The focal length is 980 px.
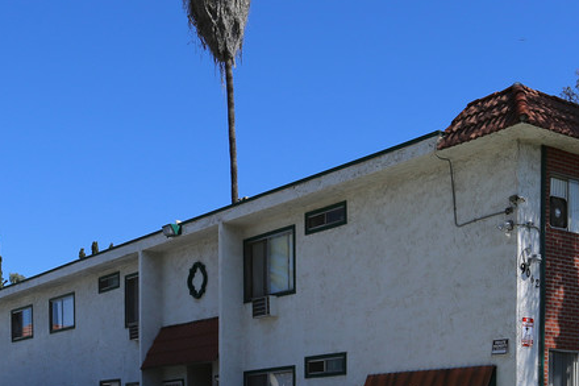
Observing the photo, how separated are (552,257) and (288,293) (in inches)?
252

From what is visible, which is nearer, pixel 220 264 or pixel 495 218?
pixel 495 218

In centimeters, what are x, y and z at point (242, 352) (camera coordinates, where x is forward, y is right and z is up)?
(2205, -107, -364)

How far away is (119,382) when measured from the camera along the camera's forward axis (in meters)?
26.5

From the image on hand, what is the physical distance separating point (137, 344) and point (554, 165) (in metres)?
12.9

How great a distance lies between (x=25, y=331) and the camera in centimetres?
3297

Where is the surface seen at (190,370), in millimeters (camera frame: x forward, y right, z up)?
(24499, -2536, -4522)

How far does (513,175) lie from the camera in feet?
53.2

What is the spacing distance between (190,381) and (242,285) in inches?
142

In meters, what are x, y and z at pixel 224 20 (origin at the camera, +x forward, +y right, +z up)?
(29.05, -1.90, 4.97)

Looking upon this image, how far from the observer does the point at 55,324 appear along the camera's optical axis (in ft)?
101

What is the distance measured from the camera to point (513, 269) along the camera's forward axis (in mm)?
15900

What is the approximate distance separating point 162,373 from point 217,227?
5.05m

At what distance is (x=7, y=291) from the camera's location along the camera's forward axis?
33.1 metres

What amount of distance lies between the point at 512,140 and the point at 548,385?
4102 mm

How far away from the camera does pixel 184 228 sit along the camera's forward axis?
23.7 m

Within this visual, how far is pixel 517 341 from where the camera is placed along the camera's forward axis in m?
15.6

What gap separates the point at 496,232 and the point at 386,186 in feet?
10.5

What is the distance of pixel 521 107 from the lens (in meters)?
15.5
